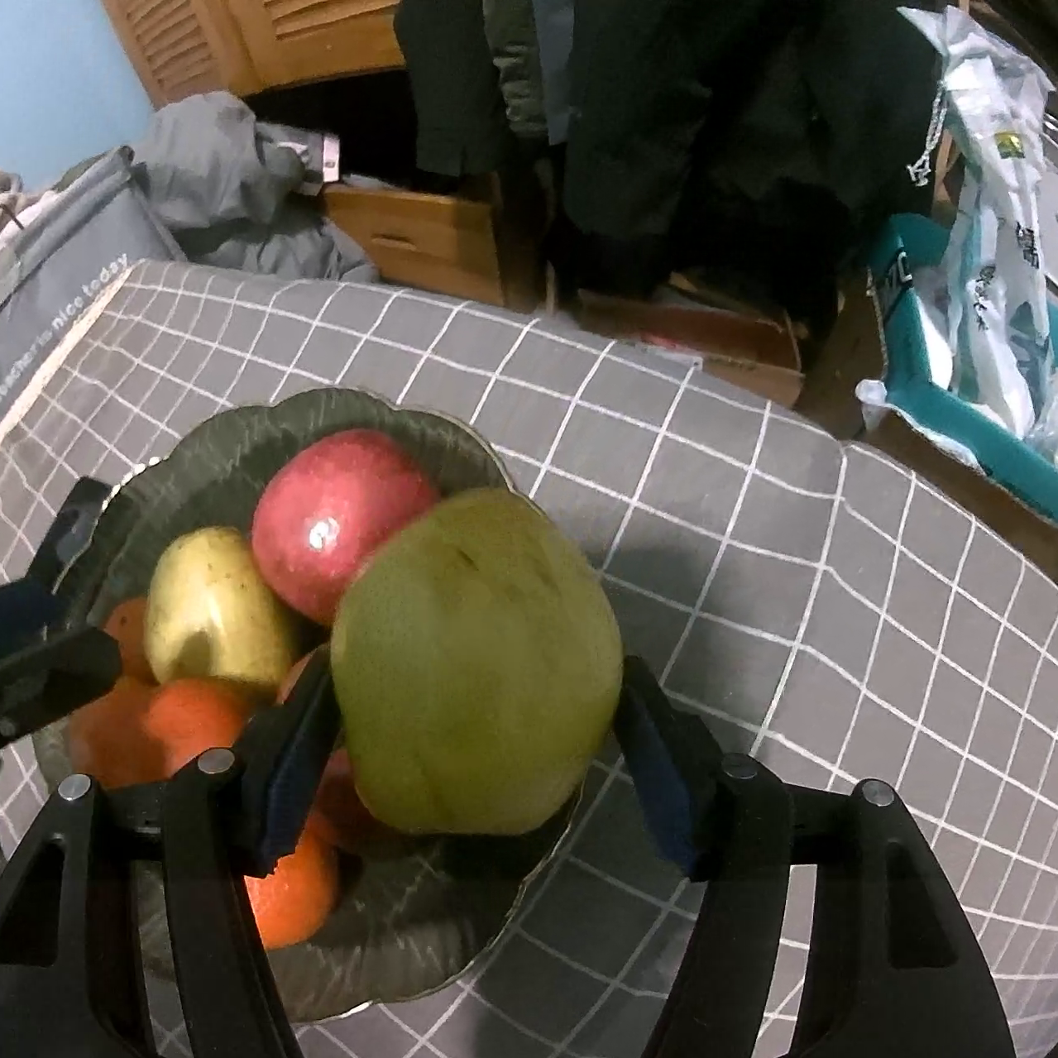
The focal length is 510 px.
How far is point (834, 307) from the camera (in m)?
0.410
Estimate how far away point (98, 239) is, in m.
0.324
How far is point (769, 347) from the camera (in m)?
0.504
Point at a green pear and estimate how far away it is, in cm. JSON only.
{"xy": [478, 663], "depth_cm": 7.3}
